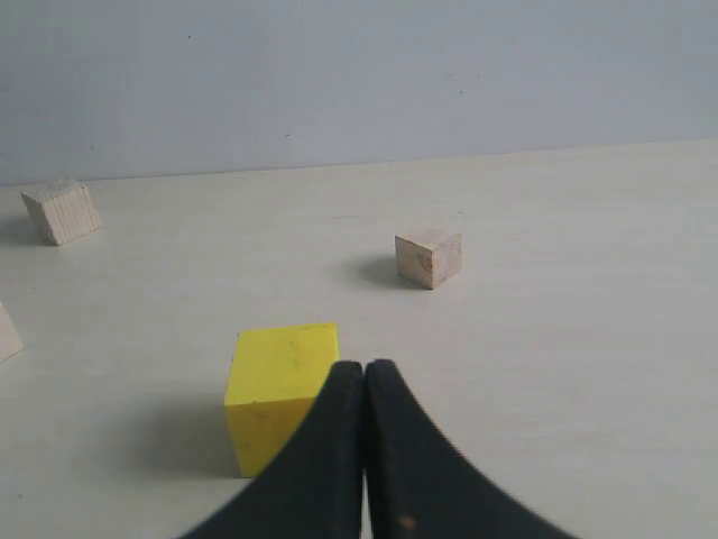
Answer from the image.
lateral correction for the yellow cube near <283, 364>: Left
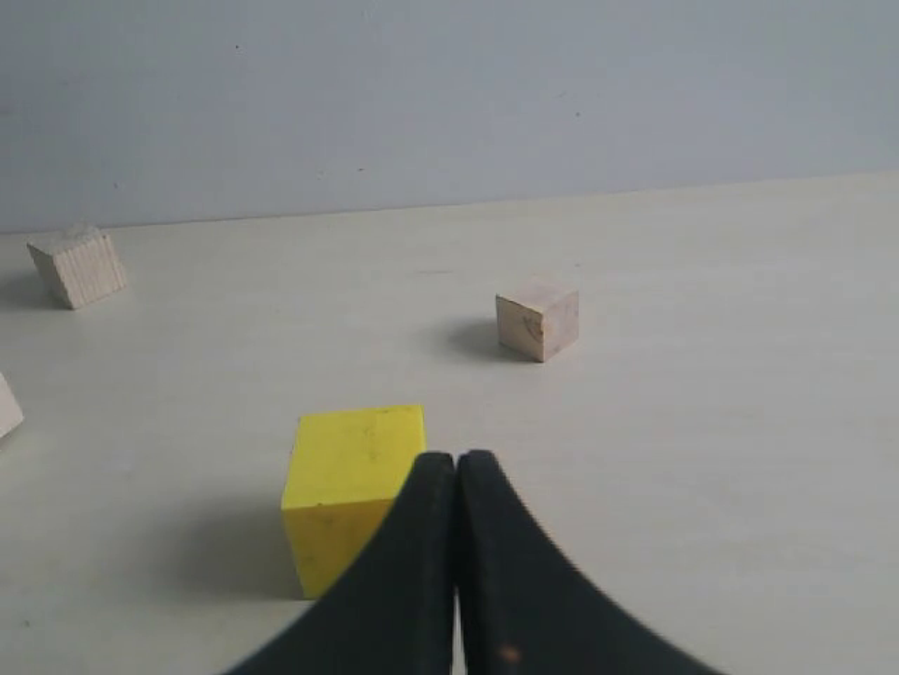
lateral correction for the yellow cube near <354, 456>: Left
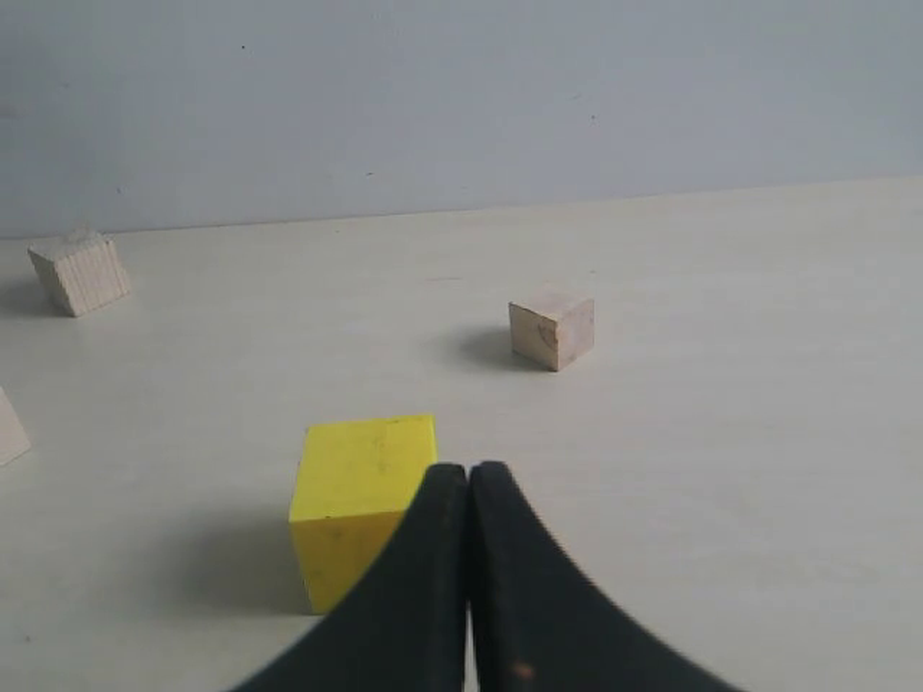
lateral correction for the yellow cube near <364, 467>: Left
